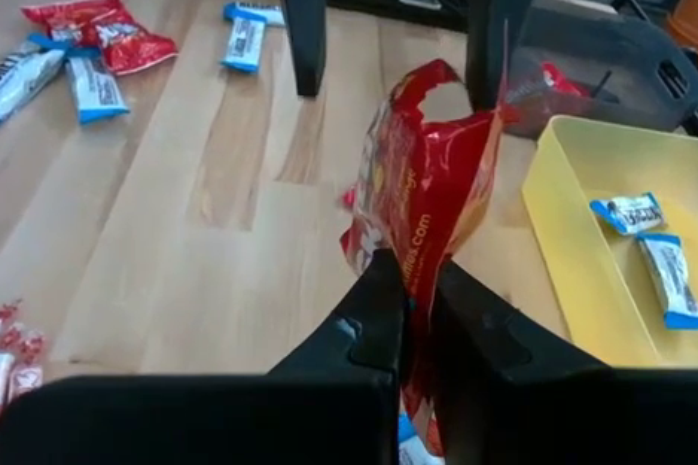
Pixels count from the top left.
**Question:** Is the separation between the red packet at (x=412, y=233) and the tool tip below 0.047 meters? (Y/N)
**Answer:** Y

